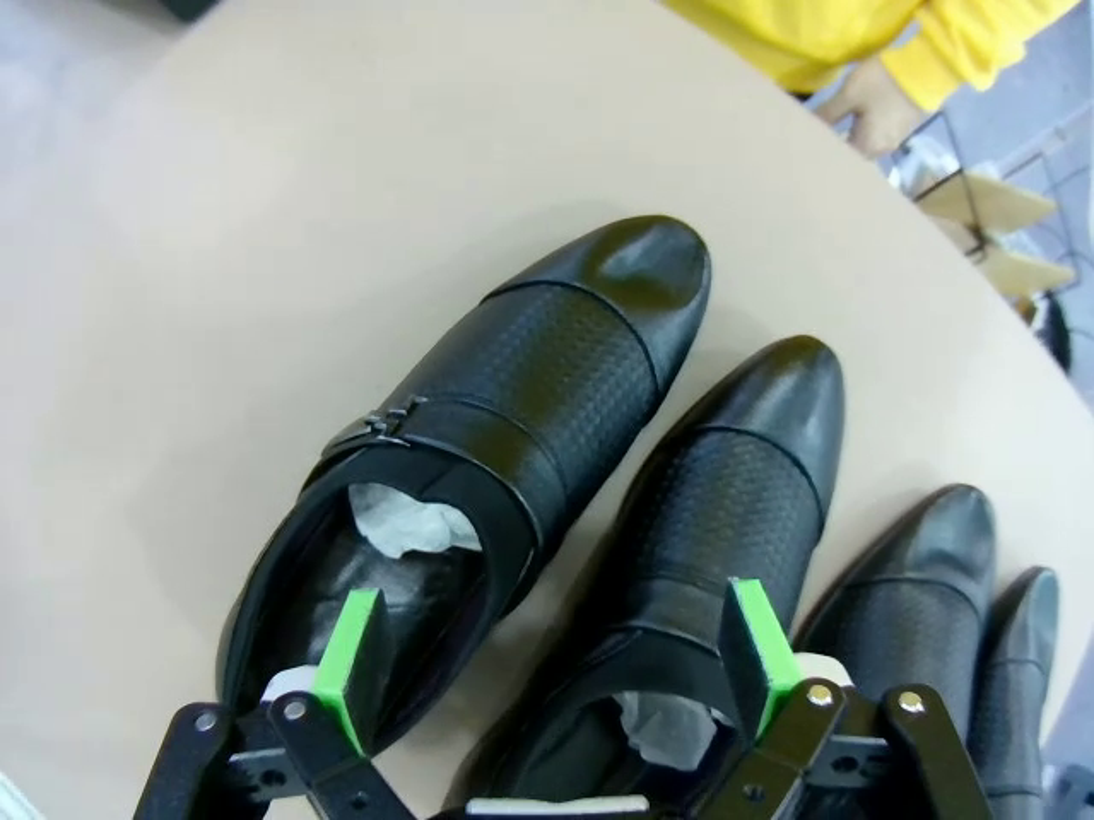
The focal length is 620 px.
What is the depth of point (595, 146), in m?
0.294
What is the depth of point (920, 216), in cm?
32.0
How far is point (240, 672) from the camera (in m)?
0.151
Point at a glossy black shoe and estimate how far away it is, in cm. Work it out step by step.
Pixel: (525, 405)
Edge pixels: (379, 409), (562, 539)
Apparent size = √((562 − 379)² + (539 − 409)²) = 224 px
Real size ≈ 7.1 cm
Distance = focal length × real size / apparent size = 620 × 7.1 / 224 = 19.7 cm
